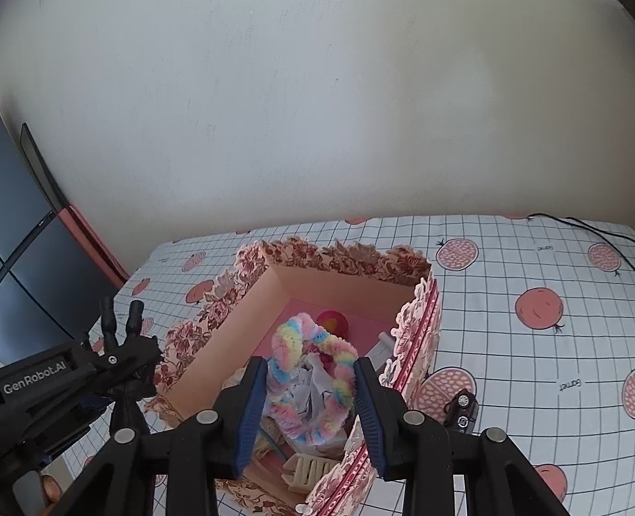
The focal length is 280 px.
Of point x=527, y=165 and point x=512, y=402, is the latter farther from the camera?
No
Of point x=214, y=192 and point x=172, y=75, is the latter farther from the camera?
No
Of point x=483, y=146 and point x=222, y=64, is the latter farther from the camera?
Yes
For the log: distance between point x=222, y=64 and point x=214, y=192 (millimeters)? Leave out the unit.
351
